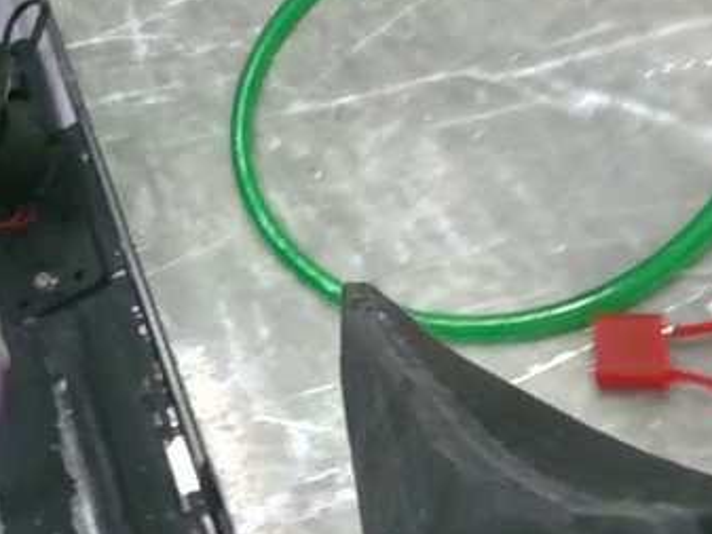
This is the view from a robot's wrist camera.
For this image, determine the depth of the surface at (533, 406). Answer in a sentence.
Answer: The camera is separated from the surface at (533, 406) by 0.098 meters.
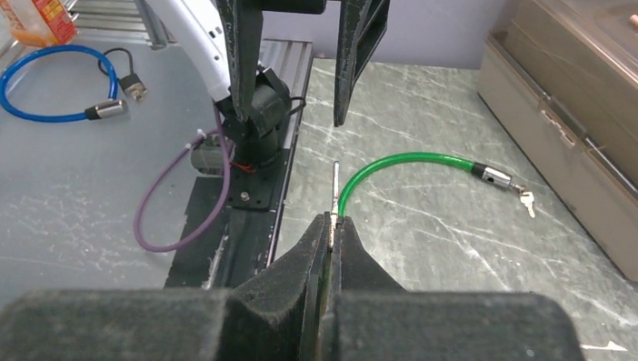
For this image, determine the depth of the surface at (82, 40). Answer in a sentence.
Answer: The camera is separated from the surface at (82, 40) by 0.802 meters.
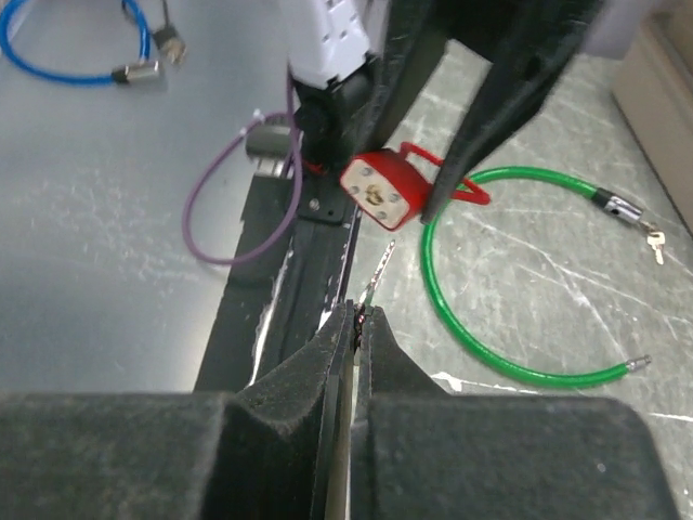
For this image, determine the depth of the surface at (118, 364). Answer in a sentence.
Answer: The camera is separated from the surface at (118, 364) by 0.479 meters.
